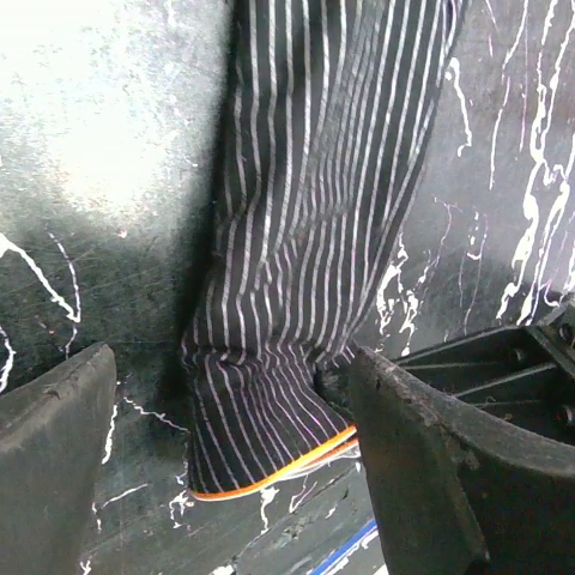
For alignment with the cloth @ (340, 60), would you move the gripper left or right? right
How far forward along the gripper's axis does the cloth sit relative to the gripper's fingertips, in centimetres? A rough figure will do. Digits only. 7
